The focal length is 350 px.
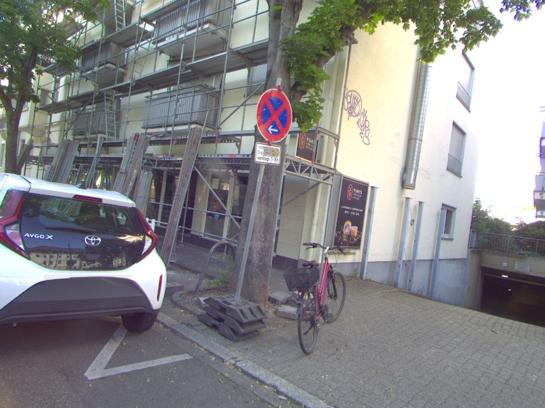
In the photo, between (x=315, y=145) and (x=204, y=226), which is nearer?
(x=315, y=145)

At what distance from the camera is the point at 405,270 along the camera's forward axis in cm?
1109

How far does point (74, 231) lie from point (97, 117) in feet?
44.7

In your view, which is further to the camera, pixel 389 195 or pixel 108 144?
pixel 108 144

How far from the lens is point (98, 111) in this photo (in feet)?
50.0

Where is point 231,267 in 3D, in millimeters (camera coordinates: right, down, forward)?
(-924, 1410, 8202)

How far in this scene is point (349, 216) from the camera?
313 inches

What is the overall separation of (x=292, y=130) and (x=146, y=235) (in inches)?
80.6

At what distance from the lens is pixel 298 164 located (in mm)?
6842

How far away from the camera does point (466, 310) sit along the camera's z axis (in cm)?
1661

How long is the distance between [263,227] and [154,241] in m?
1.66

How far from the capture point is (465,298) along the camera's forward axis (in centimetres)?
1621

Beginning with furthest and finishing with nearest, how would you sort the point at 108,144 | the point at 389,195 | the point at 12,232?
the point at 108,144
the point at 389,195
the point at 12,232

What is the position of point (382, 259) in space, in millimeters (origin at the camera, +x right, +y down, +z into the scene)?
(3157, 1538, 9884)

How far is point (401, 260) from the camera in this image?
10263 millimetres

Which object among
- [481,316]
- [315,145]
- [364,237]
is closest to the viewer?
[315,145]

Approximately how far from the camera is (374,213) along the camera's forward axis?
893cm

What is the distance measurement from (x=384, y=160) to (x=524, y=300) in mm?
27199

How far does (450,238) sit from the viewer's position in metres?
14.5

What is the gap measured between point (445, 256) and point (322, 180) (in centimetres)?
967

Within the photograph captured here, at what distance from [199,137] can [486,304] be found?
80.0ft

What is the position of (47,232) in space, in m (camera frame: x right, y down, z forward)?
(-1.93, 0.24, 3.20)
